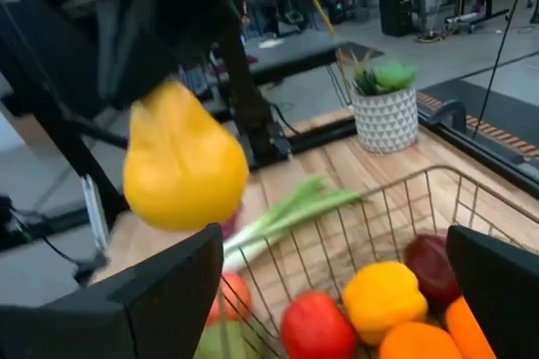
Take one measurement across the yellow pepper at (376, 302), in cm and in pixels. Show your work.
Real size ≈ 8.1 cm
Edge pixels: (349, 318), (418, 279)
Apparent size = √((418 − 349)² + (318 − 279)²) = 79 px
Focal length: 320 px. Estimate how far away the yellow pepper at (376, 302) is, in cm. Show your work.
Depth = focal length × real size / apparent size = 320 × 8.1 / 79 = 32.8 cm
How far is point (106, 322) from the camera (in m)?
0.052
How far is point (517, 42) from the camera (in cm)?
343.5
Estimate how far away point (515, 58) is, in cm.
309.2
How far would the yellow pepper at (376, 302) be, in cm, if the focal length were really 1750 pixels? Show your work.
Depth = focal length × real size / apparent size = 1750 × 8.1 / 79 = 179.4 cm
